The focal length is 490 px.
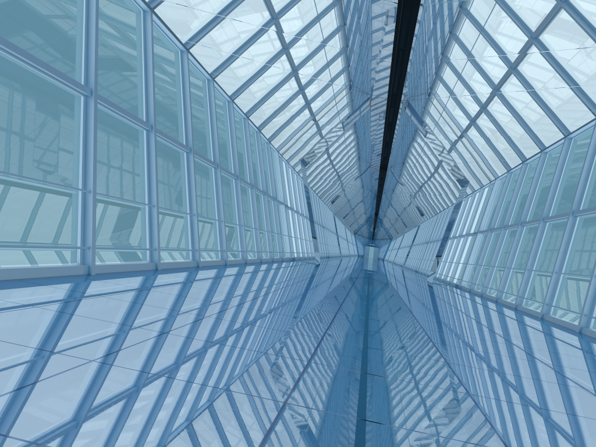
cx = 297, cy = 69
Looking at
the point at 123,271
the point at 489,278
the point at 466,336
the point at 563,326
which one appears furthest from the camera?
the point at 489,278

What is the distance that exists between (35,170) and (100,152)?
268 inches

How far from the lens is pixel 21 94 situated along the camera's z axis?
42.2 meters

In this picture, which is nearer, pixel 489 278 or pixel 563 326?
pixel 563 326

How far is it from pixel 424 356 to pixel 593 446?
1.76 meters

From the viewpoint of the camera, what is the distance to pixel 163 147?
106ft

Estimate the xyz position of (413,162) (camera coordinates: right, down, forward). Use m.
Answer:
(3.75, 2.99, 15.98)

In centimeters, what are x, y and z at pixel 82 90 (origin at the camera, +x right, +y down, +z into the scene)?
(-285, 27, 652)

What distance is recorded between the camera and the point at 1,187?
38804 millimetres

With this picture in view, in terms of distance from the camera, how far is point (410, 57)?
7.41m

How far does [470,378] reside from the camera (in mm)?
3488

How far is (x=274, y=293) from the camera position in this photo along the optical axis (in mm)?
7039

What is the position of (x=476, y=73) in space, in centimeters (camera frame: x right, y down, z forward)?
(298, 6, 822)

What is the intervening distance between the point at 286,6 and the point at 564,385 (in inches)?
204

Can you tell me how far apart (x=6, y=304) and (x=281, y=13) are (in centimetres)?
497

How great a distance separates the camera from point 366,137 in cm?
1331

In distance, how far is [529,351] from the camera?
17.2 feet

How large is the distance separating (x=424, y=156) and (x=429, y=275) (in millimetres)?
9295

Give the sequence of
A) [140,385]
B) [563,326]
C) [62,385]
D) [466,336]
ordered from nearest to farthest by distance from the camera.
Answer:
[62,385] < [140,385] < [466,336] < [563,326]

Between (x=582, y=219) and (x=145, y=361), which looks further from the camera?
(x=582, y=219)

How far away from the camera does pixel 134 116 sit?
7.96 meters

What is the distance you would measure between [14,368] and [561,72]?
27.9 ft

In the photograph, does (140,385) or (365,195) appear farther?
(365,195)
